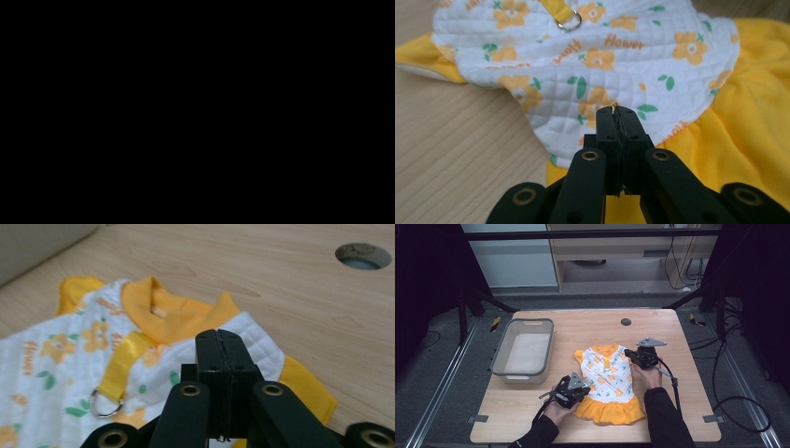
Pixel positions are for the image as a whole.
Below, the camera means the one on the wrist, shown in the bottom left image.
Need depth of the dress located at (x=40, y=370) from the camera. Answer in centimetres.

Approximately 17.8 cm.

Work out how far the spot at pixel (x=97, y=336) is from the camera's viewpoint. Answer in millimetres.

Maybe 182 mm.

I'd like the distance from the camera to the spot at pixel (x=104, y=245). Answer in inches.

About 12.9 in.

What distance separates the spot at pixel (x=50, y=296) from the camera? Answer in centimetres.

The spot at pixel (x=50, y=296) sits about 26.6 cm away.

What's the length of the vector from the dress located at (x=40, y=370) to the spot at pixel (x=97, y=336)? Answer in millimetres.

Somewhere around 48 mm.

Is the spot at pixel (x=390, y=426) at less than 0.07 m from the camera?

no

